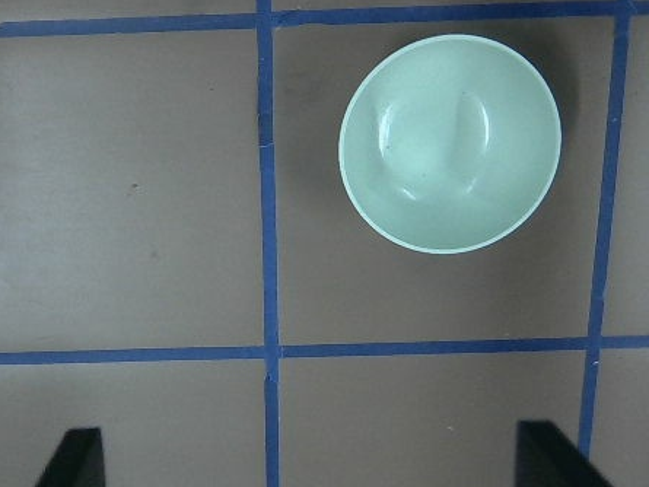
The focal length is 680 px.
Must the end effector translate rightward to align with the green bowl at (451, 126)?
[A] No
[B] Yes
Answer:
[B] Yes
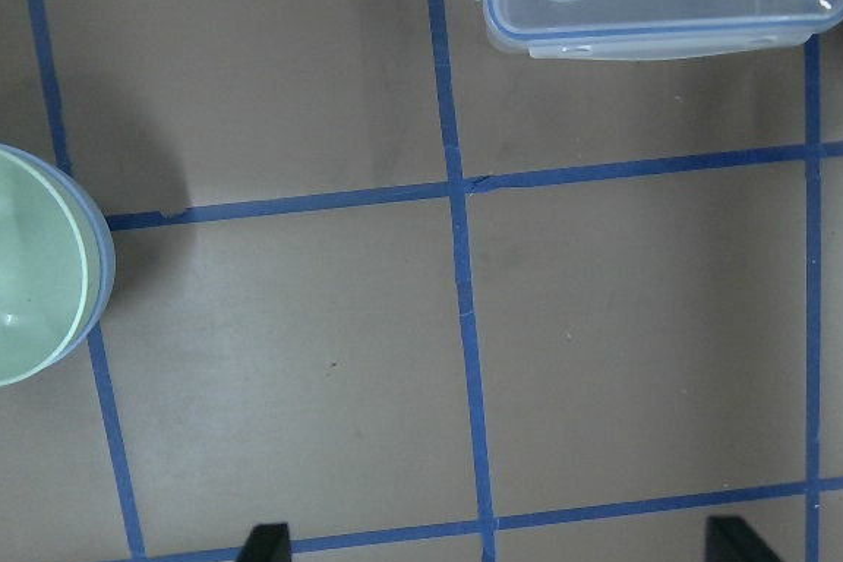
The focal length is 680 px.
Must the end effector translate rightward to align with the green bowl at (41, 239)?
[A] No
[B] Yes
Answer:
[A] No
